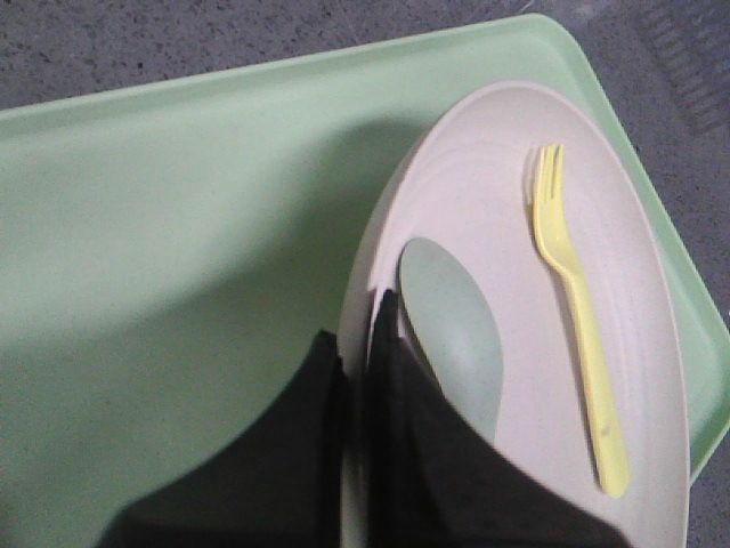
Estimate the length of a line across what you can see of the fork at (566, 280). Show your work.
Actual size ≈ 14.5 cm
Opposite edges: (539, 149), (612, 496)
Apparent size = √((612 − 539)² + (496 − 149)²) = 355 px
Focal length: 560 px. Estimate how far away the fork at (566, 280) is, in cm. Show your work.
Distance = focal length × actual size ÷ apparent size = 560 × 14.5 ÷ 355 = 22.9 cm
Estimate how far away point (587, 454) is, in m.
0.233
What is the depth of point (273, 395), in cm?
20.0
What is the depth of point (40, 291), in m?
0.174
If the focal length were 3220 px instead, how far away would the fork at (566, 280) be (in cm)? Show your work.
Distance = focal length × actual size ÷ apparent size = 3220 × 14.5 ÷ 355 = 131.5 cm
